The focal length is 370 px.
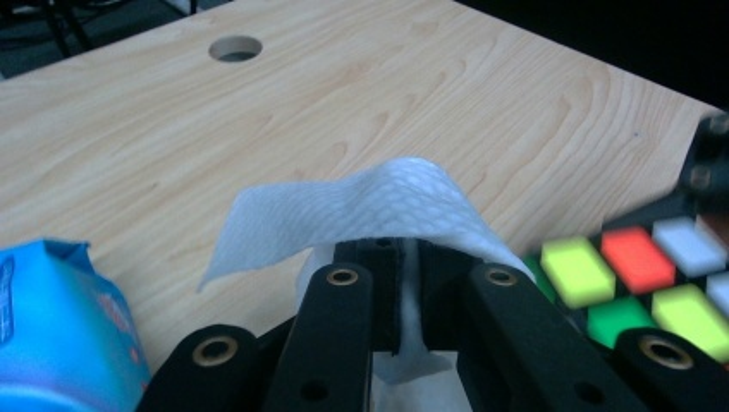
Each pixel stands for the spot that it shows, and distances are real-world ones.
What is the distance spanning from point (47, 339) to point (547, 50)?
1.452 ft

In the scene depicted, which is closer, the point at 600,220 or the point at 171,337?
the point at 171,337

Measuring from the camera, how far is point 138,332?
0.187 m

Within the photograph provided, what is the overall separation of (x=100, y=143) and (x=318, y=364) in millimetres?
293

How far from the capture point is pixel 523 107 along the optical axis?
31.9 centimetres

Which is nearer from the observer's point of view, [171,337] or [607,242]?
[607,242]

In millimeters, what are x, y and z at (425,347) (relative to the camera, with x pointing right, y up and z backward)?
(13, -31, -82)

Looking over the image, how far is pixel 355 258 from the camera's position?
0.082 meters

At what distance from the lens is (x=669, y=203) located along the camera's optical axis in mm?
116

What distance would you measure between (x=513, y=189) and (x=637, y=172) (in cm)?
10.2

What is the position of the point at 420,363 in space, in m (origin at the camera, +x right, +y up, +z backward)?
(0.012, -0.035, -0.083)

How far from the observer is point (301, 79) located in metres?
0.328

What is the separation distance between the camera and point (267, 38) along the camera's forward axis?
37.0 centimetres

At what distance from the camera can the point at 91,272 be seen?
18.5 cm

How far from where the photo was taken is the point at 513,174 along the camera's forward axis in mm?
268

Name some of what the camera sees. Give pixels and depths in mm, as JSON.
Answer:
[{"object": "white wet wipe", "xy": [379, 210], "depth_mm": 89}]

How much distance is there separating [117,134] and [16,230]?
0.296ft

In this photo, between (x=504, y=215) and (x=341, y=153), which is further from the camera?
(x=341, y=153)
